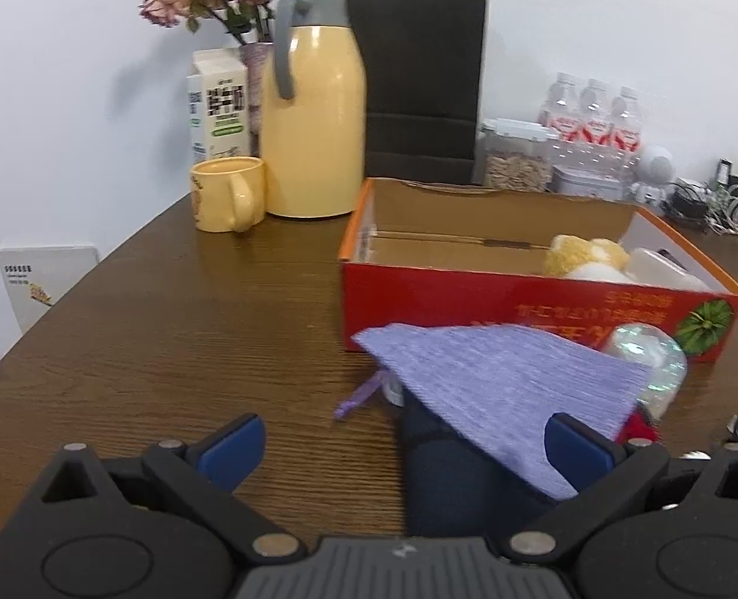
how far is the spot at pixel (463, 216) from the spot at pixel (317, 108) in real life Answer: 219mm.
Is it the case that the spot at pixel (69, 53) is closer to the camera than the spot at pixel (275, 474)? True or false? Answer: False.
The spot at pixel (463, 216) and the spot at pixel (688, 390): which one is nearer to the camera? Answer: The spot at pixel (688, 390).
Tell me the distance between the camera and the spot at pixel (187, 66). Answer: 697mm.
